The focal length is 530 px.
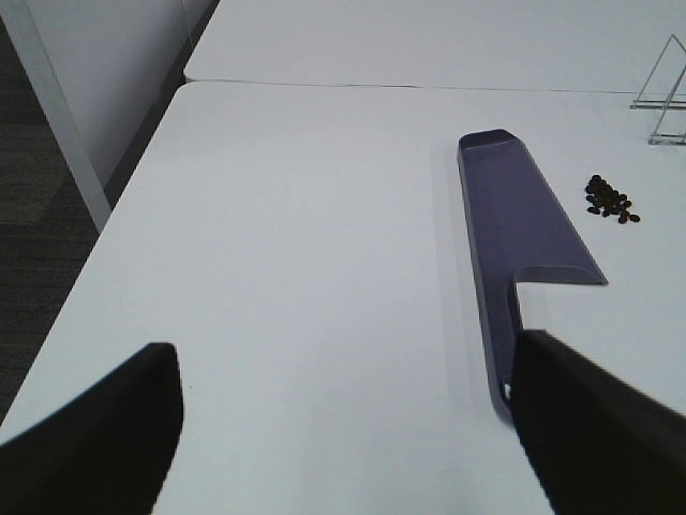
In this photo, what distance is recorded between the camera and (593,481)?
8.8cm

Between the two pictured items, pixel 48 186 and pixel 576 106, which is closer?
pixel 576 106

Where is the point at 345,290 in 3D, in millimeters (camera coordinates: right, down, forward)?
(4, 48, 455)

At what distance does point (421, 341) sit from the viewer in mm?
421

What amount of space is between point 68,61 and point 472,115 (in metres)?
0.445

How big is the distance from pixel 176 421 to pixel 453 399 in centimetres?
30.6

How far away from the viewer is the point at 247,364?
40.5cm

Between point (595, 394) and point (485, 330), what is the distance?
0.349 metres

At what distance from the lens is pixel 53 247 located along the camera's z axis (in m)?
1.399

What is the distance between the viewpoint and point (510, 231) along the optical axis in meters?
0.497

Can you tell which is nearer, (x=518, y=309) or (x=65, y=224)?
(x=518, y=309)

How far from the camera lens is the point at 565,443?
9.7 cm

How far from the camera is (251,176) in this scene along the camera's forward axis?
55.8 centimetres

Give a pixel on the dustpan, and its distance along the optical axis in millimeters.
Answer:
(525, 225), 502 millimeters

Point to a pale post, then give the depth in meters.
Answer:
(59, 119), 0.542 meters

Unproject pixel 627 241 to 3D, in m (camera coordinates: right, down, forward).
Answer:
(0.267, 0.007, 0.498)

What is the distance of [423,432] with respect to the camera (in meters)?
0.369

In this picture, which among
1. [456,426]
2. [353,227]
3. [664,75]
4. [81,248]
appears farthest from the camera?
[81,248]

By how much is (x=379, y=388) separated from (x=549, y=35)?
62.0cm
